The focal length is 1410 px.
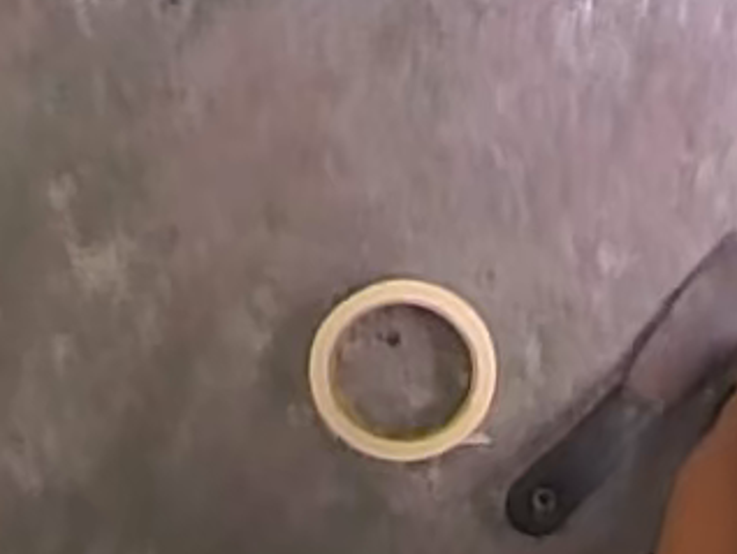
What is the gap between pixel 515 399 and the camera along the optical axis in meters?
0.789

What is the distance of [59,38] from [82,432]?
0.739ft

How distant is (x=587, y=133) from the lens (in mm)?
770

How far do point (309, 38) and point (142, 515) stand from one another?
0.291 meters

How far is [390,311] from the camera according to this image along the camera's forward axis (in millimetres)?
786

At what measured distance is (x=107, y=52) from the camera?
793 millimetres

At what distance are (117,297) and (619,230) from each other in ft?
0.937

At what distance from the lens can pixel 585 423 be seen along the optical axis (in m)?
0.783

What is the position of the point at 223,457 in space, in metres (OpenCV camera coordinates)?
(-0.083, 0.103, 0.810)

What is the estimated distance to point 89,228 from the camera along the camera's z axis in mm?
804

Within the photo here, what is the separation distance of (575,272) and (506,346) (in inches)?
2.23

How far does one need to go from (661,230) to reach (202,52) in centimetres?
27.2

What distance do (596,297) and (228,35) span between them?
0.819 feet

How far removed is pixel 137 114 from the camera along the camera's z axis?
793 mm

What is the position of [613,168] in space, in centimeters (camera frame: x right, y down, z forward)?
(13.4, -6.0, 77.1)

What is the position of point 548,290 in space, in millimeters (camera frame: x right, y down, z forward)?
(100, 8, 781)

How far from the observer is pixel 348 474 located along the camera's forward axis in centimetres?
79.9

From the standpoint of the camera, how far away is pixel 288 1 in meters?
0.775
